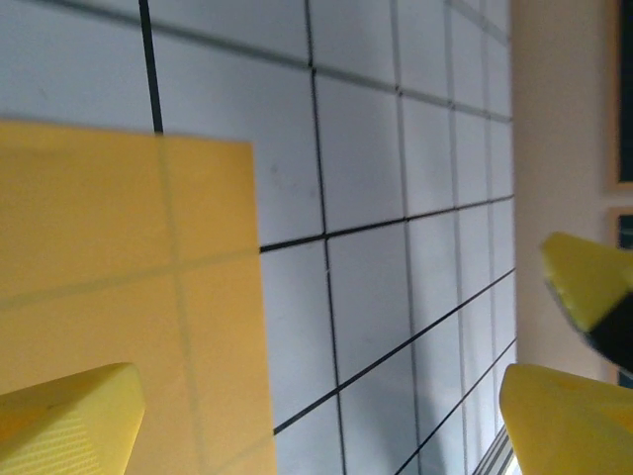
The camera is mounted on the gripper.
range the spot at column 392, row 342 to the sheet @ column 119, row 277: 0.214 m
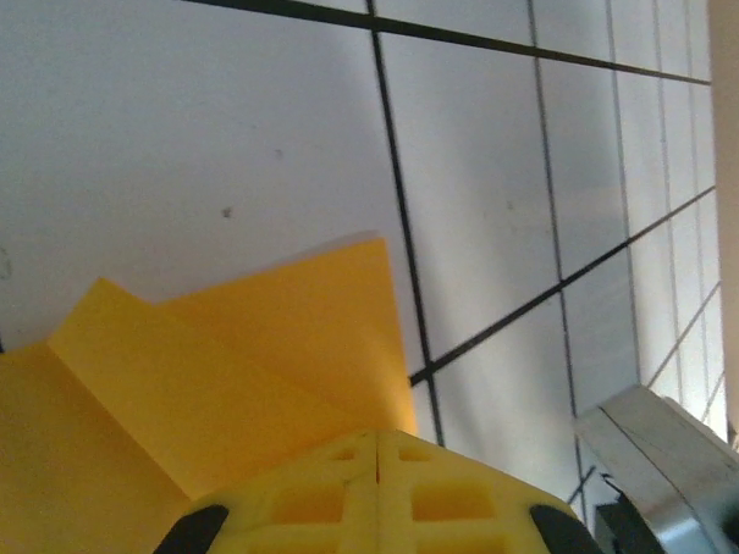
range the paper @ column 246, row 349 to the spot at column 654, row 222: 0.320 m
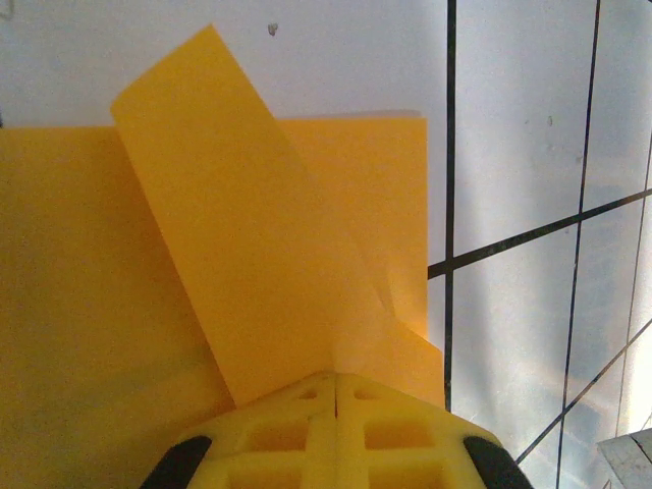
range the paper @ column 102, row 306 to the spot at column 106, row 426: 0.020 m
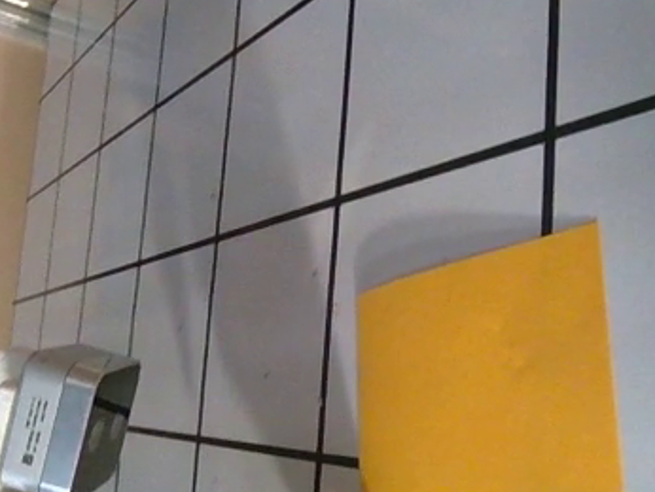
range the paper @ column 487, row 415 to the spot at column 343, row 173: 0.121 m
